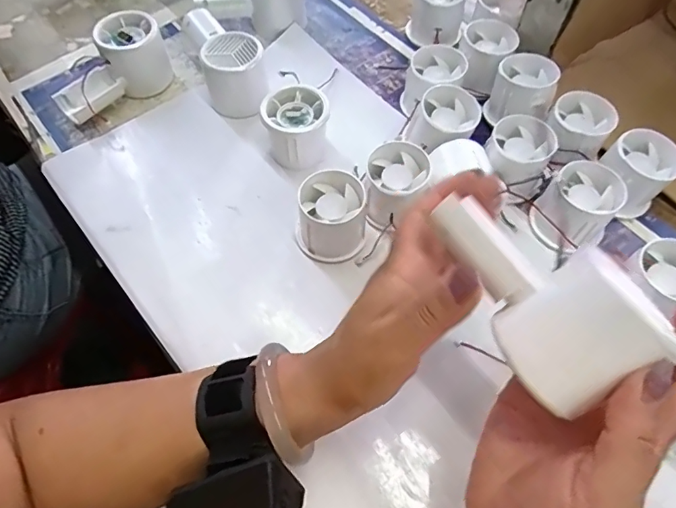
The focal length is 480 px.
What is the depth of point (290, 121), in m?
0.399
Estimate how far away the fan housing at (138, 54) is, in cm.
46.7
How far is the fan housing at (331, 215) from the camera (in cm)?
38.0
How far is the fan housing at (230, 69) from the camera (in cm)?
45.8
